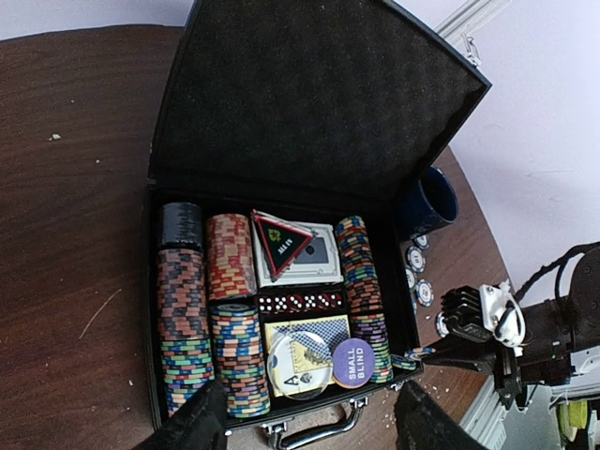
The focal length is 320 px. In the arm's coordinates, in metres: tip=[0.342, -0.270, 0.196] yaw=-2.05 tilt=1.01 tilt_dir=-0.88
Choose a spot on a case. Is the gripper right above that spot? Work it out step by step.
Case: at (307, 110)
Going straight down, the gripper lands at: (194, 381)
Offset right in the picture: about 0.034 m
Offset up in the picture: about 0.215 m
Picture right, in the arm's axes = (cos(yaw), sin(yaw)) = (cos(-2.05), sin(-2.05)) = (-0.461, -0.887)
Picture up, in the arm's axes = (-sin(yaw), cos(yaw)) = (0.887, -0.461)
Move = offset right * picture right + offset up * picture up = 0.034 * (-0.461, -0.887) + 0.215 * (0.887, -0.461) = (0.175, -0.129) m
Target = tip + move = (0.342, -0.270) + (0.175, -0.129) = (0.517, -0.399) m
Distance to move = sqrt(0.175^2 + (-0.129)^2) = 0.217 m
Lined up (within 0.02 m)? 0.217 >= 0.02, so no
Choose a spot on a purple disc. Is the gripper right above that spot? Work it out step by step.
Purple disc: at (352, 355)
Going straight down, the gripper lands at: (194, 381)
Offset right in the picture: about 0.136 m
Offset up in the picture: about 0.030 m
Picture right, in the arm's axes = (cos(yaw), sin(yaw)) = (cos(-2.05), sin(-2.05)) = (-0.461, -0.887)
Picture up, in the arm's axes = (-sin(yaw), cos(yaw)) = (0.887, -0.461)
Move = offset right * picture right + offset up * picture up = 0.136 * (-0.461, -0.887) + 0.030 * (0.887, -0.461) = (-0.036, -0.134) m
Target = tip + move = (0.342, -0.270) + (-0.036, -0.134) = (0.306, -0.404) m
Distance to move = sqrt((-0.036)^2 + (-0.134)^2) = 0.139 m
Lined up (within 0.02 m)? 0.139 >= 0.02, so no
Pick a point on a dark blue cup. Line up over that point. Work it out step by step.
Dark blue cup: at (427, 208)
Going straight down, the gripper lands at: (194, 381)
Offset right in the picture: about 0.228 m
Offset up in the picture: about 0.199 m
Picture right, in the arm's axes = (cos(yaw), sin(yaw)) = (cos(-2.05), sin(-2.05)) = (-0.461, -0.887)
Picture up, in the arm's axes = (-sin(yaw), cos(yaw)) = (0.887, -0.461)
Move = offset right * picture right + offset up * picture up = 0.228 * (-0.461, -0.887) + 0.199 * (0.887, -0.461) = (0.071, -0.294) m
Target = tip + move = (0.342, -0.270) + (0.071, -0.294) = (0.413, -0.564) m
Distance to move = sqrt(0.071^2 + (-0.294)^2) = 0.302 m
Lined up already (within 0.02 m)? 0.302 >= 0.02, so no
